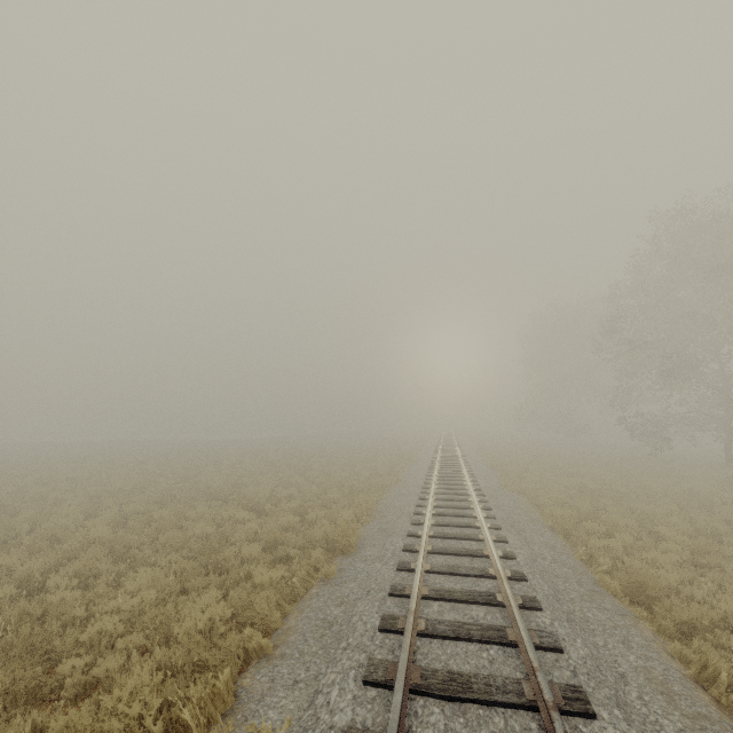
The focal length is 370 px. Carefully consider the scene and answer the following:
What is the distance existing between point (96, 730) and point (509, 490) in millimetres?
15323

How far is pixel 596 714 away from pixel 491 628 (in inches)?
64.9

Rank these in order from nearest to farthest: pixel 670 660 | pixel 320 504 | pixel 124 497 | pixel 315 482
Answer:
1. pixel 670 660
2. pixel 320 504
3. pixel 124 497
4. pixel 315 482

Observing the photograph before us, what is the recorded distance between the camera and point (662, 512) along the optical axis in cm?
1308

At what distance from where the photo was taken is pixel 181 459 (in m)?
28.0

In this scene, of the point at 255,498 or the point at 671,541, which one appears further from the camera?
the point at 255,498

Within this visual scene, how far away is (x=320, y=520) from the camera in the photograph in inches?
464

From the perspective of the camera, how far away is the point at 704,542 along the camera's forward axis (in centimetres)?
920

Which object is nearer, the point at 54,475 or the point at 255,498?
the point at 255,498

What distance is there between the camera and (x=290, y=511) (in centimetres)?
1283

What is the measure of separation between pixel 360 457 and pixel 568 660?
2578 centimetres

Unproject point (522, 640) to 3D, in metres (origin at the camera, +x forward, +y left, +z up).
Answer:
(4.82, -2.06, -3.61)

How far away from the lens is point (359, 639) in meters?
5.20

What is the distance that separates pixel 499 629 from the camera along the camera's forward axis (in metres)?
5.32

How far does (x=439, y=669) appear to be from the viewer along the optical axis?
4.48 metres

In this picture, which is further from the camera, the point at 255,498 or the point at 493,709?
the point at 255,498

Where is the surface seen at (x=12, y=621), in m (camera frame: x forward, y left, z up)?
(5.91, 5.72, -4.11)

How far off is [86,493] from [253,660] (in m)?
14.5

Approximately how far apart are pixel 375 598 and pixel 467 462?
19682 mm

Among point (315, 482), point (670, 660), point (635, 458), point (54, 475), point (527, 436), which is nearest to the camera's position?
point (670, 660)

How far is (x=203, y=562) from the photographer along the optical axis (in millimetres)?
8695
